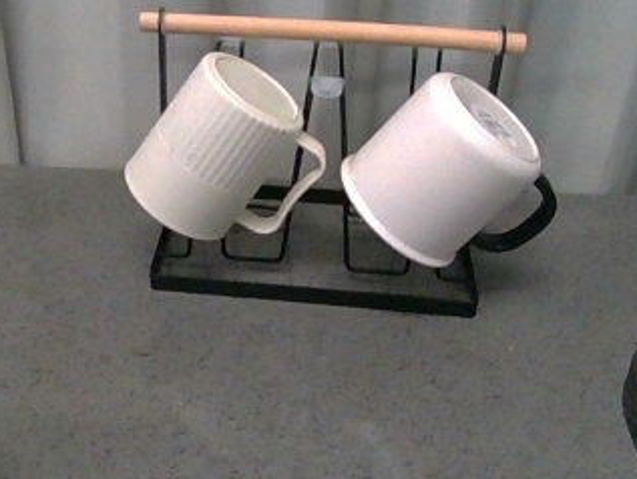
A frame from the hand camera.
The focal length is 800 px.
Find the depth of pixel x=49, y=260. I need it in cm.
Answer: 57.4 centimeters
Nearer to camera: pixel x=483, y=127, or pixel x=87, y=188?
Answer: pixel x=483, y=127
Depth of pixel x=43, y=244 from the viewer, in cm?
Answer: 59.0 centimeters
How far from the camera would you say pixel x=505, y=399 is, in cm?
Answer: 49.9 centimeters
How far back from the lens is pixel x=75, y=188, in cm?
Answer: 65.7 centimeters
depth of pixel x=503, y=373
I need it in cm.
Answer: 51.8 centimeters
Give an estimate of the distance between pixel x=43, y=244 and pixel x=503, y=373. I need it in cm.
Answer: 33.8 centimeters
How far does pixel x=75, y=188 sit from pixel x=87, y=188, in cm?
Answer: 1.0 centimeters
